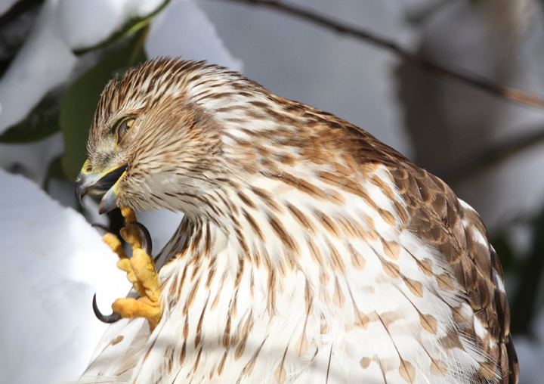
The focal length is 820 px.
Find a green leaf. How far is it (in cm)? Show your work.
Pixel: (91, 97)
Edge pixels: (62, 163), (146, 27)
Span in pixels = √((146 - 62)² + (163 - 27)²) = 160 px
Actual span ≈ 6.8 cm
Distance = focal length × actual span / span in pixels = 820 × 6.8 / 160 = 34.9 cm
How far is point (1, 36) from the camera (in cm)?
35.3
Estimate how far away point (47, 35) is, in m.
0.352
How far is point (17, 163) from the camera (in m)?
0.370
